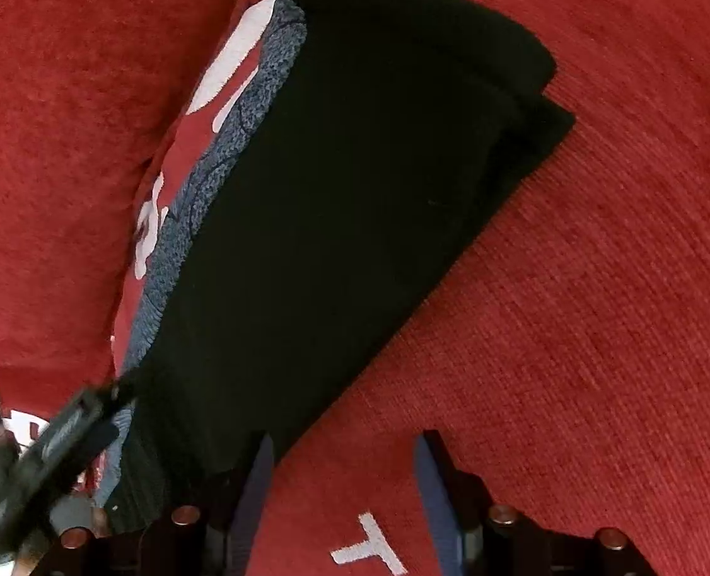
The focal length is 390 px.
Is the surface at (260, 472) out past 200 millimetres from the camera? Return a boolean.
False
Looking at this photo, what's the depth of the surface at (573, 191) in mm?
94 millimetres from the camera.
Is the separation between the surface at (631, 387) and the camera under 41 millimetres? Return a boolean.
False
